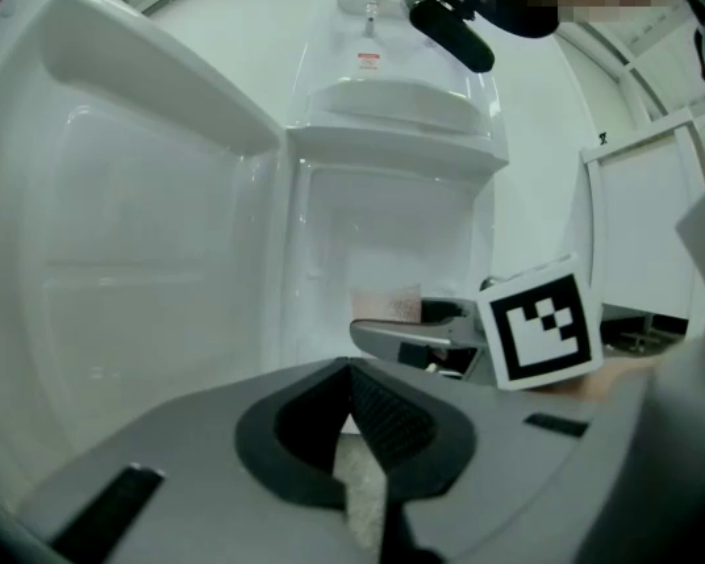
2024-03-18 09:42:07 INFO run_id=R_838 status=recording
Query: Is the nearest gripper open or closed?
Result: It looks closed, with its fingertips together.
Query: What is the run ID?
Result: R_838
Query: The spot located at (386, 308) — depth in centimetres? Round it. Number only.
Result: 19
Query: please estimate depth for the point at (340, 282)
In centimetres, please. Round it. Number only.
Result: 41
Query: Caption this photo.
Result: A gripper's view of a glossy molded fixture, with a second gripper holding a pinkish pad.
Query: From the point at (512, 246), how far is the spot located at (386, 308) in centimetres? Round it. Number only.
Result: 39
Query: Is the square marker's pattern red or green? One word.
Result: Black
